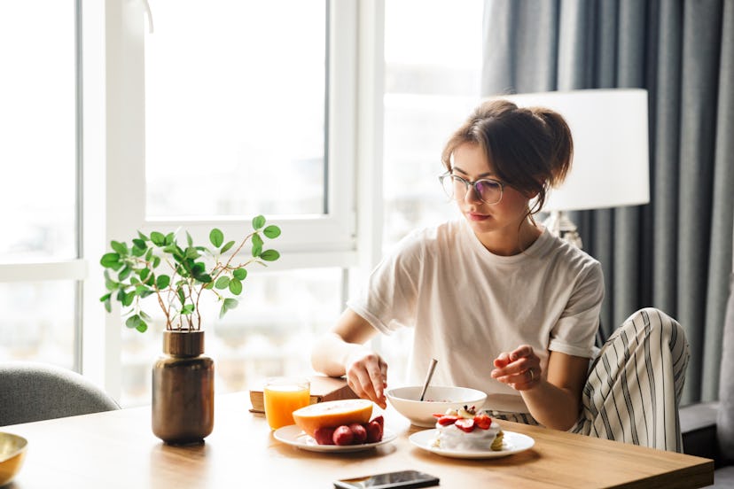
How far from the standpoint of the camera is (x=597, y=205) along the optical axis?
265 cm

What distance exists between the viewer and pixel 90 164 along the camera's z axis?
96.3 inches

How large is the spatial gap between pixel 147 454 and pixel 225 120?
1476 mm

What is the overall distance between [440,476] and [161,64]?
5.34ft

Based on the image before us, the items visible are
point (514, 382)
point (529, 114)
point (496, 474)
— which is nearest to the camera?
point (496, 474)

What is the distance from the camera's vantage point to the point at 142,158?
2467 mm

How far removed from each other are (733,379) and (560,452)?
1355 millimetres

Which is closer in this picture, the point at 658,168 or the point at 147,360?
the point at 147,360

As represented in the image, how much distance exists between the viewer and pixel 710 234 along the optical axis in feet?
11.0

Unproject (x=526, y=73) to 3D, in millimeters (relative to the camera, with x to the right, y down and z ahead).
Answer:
(513, -553, 3088)

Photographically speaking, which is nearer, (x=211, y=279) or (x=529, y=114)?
(x=211, y=279)

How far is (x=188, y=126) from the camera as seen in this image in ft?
8.64

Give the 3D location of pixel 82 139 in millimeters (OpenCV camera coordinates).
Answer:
(-733, -271, 2471)

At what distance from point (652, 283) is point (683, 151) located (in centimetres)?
47

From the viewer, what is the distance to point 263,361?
9.30ft

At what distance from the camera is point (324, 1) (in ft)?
9.52

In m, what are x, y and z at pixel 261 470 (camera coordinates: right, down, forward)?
(-0.14, 0.31, 1.31)

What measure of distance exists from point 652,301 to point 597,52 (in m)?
0.89

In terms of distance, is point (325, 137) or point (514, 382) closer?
point (514, 382)

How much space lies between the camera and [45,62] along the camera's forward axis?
2414 millimetres

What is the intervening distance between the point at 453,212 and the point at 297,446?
6.06 ft

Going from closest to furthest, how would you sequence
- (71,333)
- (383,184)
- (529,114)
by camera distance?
(529,114) → (71,333) → (383,184)

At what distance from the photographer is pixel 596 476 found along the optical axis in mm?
1300
